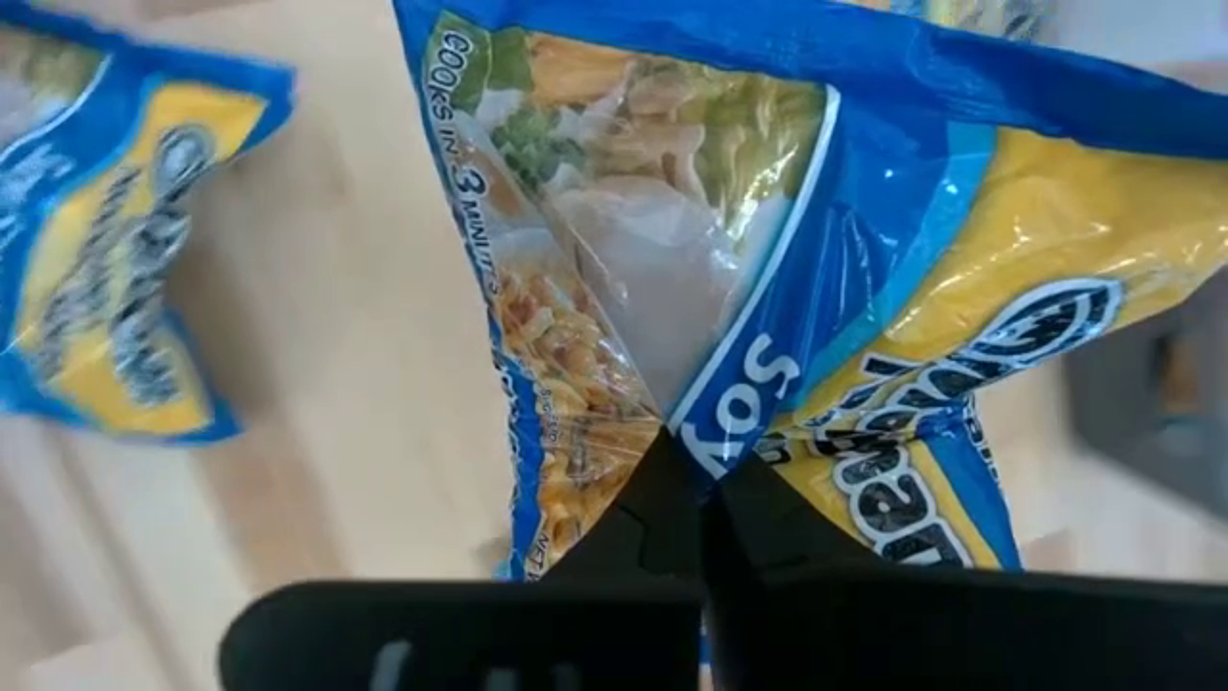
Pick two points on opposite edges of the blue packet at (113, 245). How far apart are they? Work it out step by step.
Actual size ≈ 12.0 cm
Opposite edges: (83, 427), (147, 45)
Apparent size = √((147 - 83)² + (427 - 45)²) = 387 px
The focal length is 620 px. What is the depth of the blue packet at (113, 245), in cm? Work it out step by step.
Distance = focal length · actual size / apparent size = 620 · 12.0 / 387 = 19.2 cm
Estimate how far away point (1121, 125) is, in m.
0.090
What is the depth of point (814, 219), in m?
0.087
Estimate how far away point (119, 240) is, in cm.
18.0
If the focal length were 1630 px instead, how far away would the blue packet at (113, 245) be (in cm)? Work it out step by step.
Distance = focal length · actual size / apparent size = 1630 · 12.0 / 387 = 50.5 cm
